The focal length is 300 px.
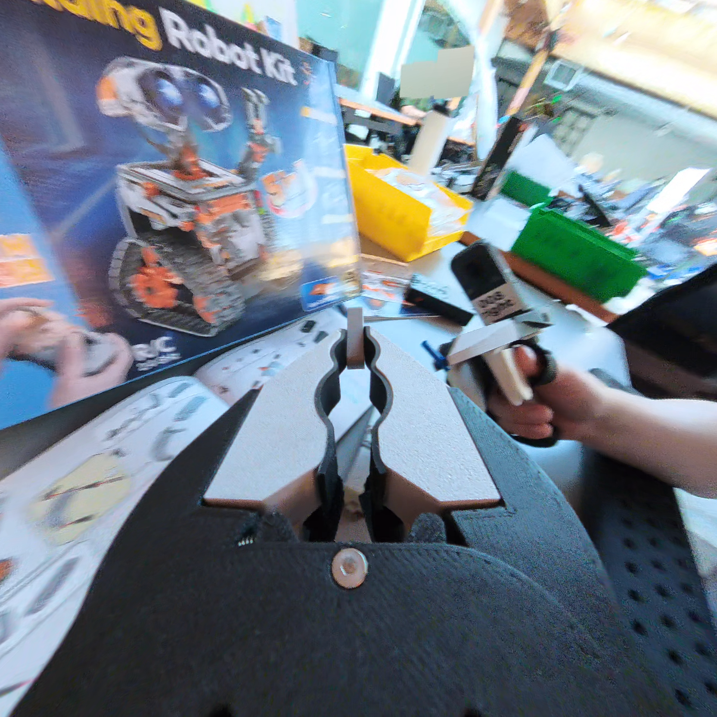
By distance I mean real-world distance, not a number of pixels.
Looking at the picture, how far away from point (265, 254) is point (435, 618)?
0.856 ft

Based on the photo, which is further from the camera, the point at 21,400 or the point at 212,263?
the point at 212,263

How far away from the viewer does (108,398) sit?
212 millimetres

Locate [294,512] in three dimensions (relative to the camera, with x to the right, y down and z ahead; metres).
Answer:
(-0.015, 0.036, 0.070)

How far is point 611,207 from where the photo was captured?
5.295 feet

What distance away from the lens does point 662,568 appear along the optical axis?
24.2 centimetres

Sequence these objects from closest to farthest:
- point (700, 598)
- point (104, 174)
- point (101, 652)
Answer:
point (101, 652)
point (104, 174)
point (700, 598)

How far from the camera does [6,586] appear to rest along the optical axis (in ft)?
0.451

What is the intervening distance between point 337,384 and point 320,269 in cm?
22.3

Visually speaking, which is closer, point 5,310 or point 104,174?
point 5,310

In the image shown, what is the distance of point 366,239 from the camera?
0.576 m

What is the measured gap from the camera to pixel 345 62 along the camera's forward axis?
4760mm

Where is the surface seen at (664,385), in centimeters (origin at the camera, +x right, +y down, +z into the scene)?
(98.0, 8.7, 96.2)

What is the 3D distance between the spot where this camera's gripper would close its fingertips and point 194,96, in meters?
0.201

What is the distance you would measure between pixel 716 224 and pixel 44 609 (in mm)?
6590

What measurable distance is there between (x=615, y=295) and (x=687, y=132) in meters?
7.027

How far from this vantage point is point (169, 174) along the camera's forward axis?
0.643 ft

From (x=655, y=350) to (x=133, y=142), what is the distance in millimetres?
1269

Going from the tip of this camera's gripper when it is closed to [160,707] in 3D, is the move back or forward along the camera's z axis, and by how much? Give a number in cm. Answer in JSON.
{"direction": "back", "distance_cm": 11.5}

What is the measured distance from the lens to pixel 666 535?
0.268 metres

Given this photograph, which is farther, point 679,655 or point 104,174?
point 679,655

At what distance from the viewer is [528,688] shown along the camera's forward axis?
3.9 cm

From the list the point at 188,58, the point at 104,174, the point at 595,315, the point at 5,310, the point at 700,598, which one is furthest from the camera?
the point at 595,315

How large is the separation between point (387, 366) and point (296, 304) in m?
0.201

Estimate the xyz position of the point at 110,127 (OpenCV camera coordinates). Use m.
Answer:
(-0.142, -0.132, 0.172)

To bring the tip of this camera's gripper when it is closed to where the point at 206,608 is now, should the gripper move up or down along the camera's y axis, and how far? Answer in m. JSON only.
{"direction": "down", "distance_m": 0.052}

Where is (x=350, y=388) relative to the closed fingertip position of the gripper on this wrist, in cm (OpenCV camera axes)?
(-0.7, 4.3, 13.8)
